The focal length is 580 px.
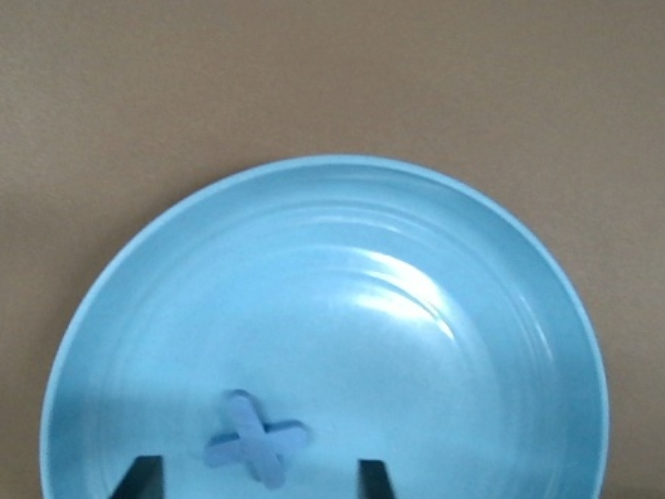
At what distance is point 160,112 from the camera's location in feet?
0.68

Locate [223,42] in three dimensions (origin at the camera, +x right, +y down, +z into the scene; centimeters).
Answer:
(-3.9, -7.4, 21.0)

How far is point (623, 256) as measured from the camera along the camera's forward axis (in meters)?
0.24

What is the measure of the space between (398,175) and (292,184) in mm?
36

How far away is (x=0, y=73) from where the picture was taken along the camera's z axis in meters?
0.20

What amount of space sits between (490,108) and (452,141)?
0.02 metres

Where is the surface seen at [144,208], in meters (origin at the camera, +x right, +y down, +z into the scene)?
(-0.068, -0.015, 0.206)

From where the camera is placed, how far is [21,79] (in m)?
0.20

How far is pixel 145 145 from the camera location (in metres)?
0.21

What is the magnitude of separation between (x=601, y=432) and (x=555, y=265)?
0.06m

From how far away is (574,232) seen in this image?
0.782 feet

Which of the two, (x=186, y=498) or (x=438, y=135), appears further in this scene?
(x=438, y=135)

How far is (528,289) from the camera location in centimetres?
21.3

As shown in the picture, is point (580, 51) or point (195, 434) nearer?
point (195, 434)

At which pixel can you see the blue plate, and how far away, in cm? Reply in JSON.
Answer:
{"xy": [471, 324], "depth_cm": 22.0}

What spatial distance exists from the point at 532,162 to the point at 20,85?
0.628 ft

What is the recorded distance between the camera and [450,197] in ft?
0.66
